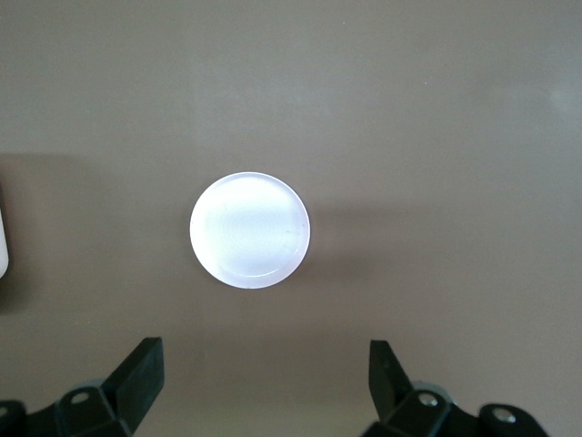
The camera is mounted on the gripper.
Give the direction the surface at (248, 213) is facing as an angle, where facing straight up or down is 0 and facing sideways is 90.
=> 1 deg
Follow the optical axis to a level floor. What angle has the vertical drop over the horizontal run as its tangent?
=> 79 deg
